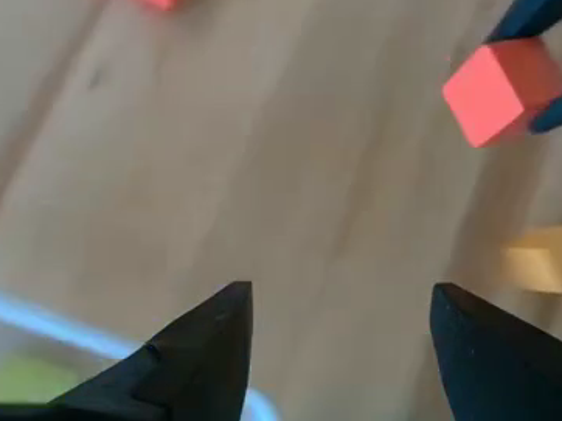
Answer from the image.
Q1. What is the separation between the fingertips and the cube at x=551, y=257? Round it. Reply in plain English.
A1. The gap is 9in.

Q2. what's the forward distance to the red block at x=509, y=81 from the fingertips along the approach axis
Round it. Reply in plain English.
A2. Approx. 4in.

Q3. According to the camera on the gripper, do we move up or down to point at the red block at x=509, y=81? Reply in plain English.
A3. That's a move up.

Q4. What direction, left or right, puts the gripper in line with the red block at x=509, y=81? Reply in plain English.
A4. Right, no doubt.

